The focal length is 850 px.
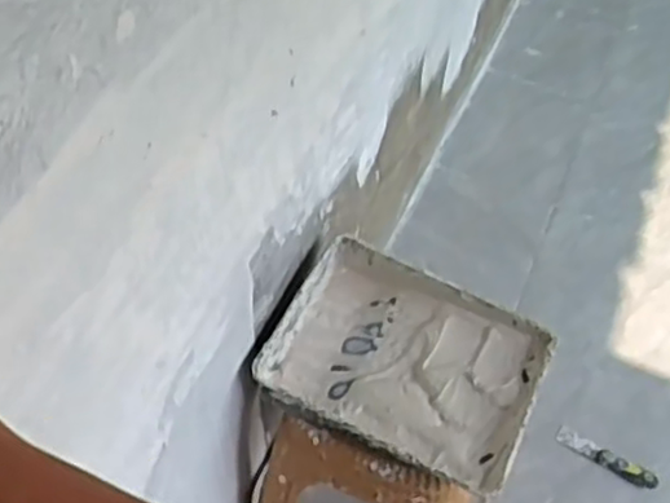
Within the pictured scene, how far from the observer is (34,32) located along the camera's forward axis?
1.543 feet

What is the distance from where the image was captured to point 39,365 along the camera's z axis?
2.036 feet

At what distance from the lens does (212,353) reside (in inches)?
38.78

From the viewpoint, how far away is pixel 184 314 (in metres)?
0.87

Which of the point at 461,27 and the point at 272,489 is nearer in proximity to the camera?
the point at 272,489

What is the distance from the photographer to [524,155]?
195.4 cm

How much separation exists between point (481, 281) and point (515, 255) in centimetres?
11.0

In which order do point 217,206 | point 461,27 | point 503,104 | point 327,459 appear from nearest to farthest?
1. point 217,206
2. point 327,459
3. point 461,27
4. point 503,104

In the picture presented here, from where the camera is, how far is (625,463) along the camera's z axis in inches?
60.37

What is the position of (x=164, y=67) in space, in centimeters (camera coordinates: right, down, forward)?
(-12.6, -13.6, 62.7)

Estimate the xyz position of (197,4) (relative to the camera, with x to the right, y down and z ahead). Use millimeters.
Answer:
(-104, -186, 637)

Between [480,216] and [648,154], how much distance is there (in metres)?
0.48

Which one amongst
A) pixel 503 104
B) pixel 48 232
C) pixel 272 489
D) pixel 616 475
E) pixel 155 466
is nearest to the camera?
pixel 48 232

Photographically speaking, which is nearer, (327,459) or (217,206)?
(217,206)

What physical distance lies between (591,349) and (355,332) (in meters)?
0.71

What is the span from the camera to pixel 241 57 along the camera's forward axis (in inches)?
29.54

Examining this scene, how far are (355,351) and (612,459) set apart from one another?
631 millimetres

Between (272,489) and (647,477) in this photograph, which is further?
(647,477)

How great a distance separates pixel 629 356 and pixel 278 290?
90.7cm

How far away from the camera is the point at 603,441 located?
161.6 cm

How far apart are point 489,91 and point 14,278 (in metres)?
1.72

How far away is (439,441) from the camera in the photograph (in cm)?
111.5

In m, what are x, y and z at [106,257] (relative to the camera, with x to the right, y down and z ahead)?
(-0.175, 0.005, 0.652)
